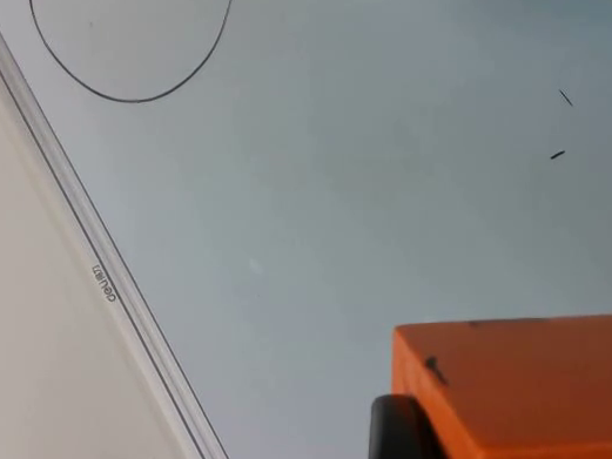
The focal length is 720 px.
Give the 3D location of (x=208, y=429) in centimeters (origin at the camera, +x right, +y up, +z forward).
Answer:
(-4.9, -10.0, 35.9)

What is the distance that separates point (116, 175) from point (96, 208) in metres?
0.022

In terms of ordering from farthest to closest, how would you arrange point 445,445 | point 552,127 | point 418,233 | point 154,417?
point 552,127 > point 418,233 > point 154,417 > point 445,445

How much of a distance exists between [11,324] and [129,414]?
0.077m

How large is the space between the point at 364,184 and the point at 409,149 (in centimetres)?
3.7

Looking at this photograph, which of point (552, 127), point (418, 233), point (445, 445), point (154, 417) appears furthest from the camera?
point (552, 127)

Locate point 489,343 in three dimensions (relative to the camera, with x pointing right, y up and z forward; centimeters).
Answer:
(3.3, -2.0, 12.9)

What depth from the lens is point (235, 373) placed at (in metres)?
0.369

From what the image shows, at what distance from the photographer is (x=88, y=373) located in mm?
366

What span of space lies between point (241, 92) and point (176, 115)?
4.1 cm

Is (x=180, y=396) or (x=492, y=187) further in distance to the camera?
(x=492, y=187)

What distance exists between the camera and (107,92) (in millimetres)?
420

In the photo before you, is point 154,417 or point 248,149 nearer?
point 154,417

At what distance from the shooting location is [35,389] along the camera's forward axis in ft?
1.183

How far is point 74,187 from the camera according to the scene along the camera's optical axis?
0.398 meters

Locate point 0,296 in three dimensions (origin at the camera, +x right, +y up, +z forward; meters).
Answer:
(-0.158, -0.035, 0.376)

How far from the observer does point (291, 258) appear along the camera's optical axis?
0.395 metres

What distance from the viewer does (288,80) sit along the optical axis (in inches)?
17.15

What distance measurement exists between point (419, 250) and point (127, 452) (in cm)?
18.7

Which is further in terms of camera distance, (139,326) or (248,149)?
(248,149)

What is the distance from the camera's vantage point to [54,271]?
0.383 metres

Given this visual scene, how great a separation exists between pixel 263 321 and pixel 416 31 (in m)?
0.212

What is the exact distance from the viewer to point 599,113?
453mm
